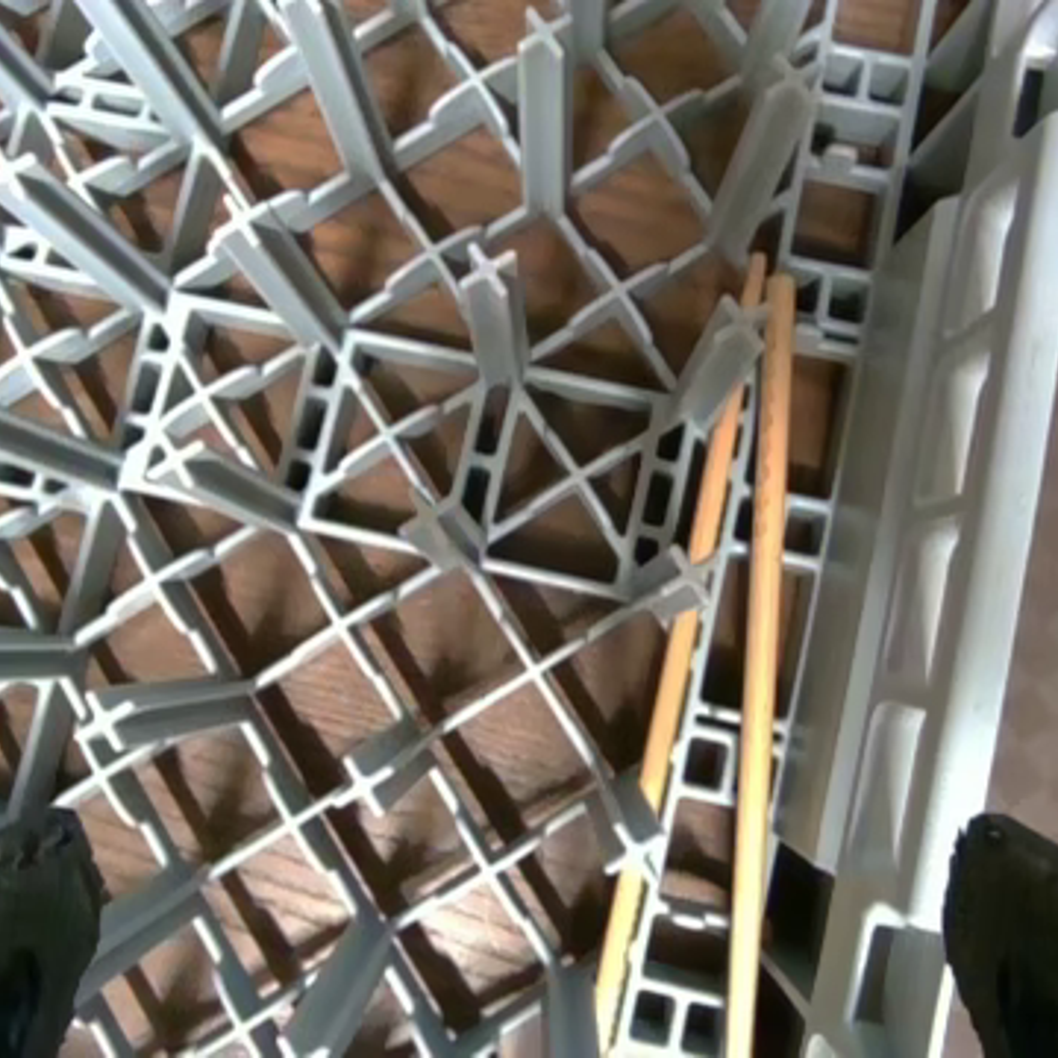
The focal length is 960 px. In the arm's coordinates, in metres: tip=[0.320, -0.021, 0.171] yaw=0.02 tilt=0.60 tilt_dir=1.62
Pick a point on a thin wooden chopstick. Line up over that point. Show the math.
Thin wooden chopstick: pixel (709, 515)
Spot straight below the gripper: (517, 735)
Offset right in the picture ≈ 0.052 m
Offset up in the picture ≈ 0.062 m
Picture right, in the arm's axes = (cos(yaw), sin(yaw)) = (cos(0.02), sin(0.02)) = (1.000, 0.020)
Picture up, in the arm's axes = (-sin(yaw), cos(yaw)) = (-0.020, 1.000)
Move = offset right · picture right + offset up · picture up = 0.052 · (1.000, 0.020) + 0.062 · (-0.020, 1.000) = (0.051, 0.063) m
Goal = tip + move = (0.320, -0.021) + (0.051, 0.063) = (0.371, 0.042) m
Distance to move = √(0.051² + 0.063²) = 0.081 m
Lined up before the move (within 0.02 m)? 0.081 ≥ 0.02, so no
